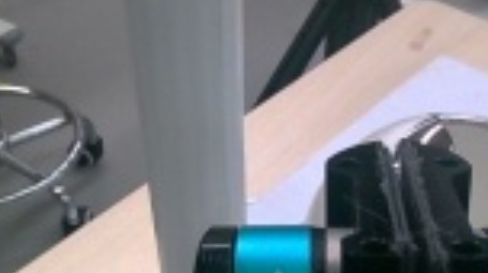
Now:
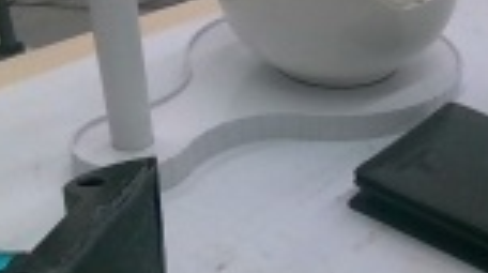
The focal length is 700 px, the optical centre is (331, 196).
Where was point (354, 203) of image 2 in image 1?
out of view
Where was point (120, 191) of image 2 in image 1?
on the gripper
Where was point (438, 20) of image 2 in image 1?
out of view
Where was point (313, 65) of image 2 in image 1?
out of view
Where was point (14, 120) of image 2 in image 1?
out of view
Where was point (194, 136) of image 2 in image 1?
out of view
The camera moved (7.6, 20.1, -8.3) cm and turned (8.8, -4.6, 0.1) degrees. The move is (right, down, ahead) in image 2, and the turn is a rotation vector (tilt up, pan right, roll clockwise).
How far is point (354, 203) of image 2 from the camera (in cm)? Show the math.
Match in image 1: out of view, so can't triangulate
Depth by eye ≈ 32.2 cm
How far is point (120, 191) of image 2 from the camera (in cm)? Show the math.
Match in image 1: it moves with the camera, so can't triangulate
Depth by eye ≈ 9.4 cm
